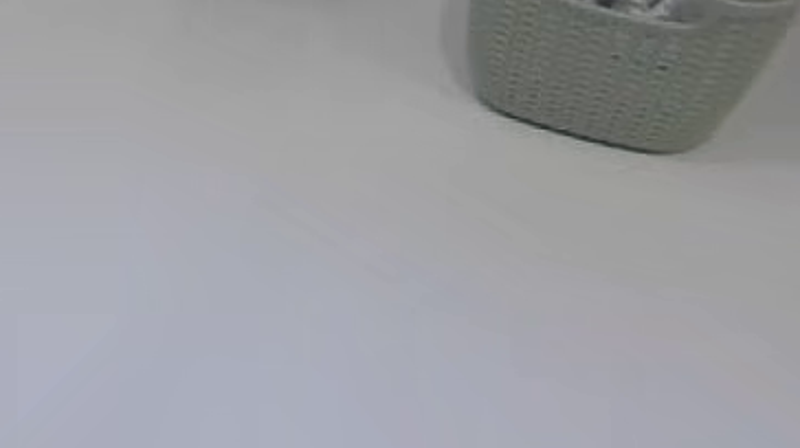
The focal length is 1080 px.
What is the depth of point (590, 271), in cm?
47.8
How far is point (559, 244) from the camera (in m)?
0.49
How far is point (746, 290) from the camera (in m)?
0.47
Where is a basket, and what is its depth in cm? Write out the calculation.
Position in the image: (631, 25)
Edge pixels: (469, 23), (792, 23)
Size in pixels = 792 - 469 = 323 px
Real size ≈ 14.1 cm
Distance = focal length × real size / size in pixels = 1080 × 14.1 / 323 = 47.1 cm
